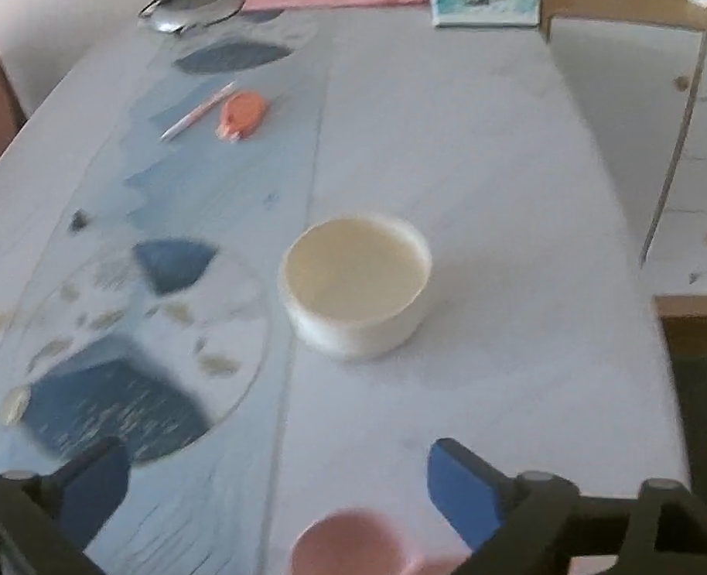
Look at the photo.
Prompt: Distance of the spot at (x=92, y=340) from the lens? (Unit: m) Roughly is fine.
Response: The spot at (x=92, y=340) sits about 0.47 metres away.

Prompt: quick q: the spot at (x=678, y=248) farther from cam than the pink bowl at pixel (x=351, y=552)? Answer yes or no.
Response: yes

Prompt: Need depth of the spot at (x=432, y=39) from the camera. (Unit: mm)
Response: 771 millimetres or so.

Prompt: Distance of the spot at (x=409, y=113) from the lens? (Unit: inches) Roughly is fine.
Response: Estimated at 26 inches.

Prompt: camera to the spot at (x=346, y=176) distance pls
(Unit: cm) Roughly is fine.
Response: Around 58 centimetres.

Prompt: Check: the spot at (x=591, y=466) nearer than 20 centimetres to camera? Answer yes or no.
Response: no

